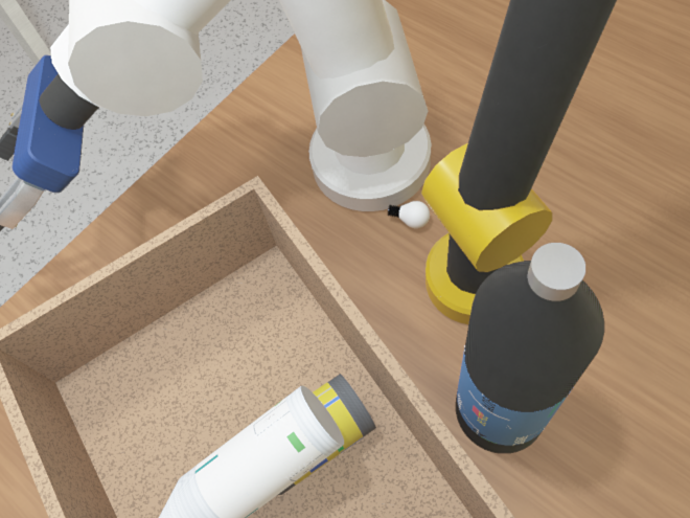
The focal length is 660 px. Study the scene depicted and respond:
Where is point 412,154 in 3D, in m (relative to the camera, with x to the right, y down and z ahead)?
(0.078, -0.120, 0.757)

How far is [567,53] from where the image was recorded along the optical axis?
398 mm

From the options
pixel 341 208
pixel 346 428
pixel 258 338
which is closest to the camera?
pixel 346 428

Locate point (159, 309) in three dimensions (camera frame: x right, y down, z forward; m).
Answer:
(-0.201, 0.054, 0.716)

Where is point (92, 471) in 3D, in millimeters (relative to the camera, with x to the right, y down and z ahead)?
(-247, 208, 648)

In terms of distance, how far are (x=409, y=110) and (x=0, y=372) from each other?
0.445m

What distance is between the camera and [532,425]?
531mm

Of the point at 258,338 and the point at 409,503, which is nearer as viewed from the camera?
the point at 409,503

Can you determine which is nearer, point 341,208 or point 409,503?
point 409,503

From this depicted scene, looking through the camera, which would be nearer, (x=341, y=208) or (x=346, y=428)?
(x=346, y=428)

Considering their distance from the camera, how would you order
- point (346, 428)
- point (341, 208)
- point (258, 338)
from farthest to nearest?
point (341, 208)
point (258, 338)
point (346, 428)

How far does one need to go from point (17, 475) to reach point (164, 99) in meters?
0.404

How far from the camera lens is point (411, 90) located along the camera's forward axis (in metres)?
0.613

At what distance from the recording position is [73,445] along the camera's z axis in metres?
0.643

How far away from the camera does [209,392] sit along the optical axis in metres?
0.683

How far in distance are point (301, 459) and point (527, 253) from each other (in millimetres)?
349

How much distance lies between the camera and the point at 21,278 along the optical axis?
1882 mm

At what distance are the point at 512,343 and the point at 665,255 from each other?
37.9 cm

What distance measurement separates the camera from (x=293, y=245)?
2.076 ft

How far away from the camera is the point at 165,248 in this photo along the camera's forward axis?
64.4 cm

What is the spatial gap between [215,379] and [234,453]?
166mm

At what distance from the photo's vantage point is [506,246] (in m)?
0.557

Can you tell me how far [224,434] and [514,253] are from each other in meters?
0.336
